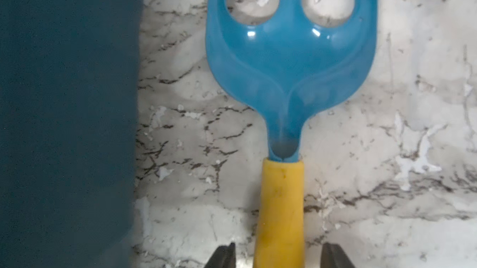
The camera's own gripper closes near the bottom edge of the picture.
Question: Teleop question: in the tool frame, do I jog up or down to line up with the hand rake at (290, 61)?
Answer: up

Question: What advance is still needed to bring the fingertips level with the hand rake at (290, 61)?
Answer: 0.036m

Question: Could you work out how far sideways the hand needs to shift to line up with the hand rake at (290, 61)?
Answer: right 0.007m

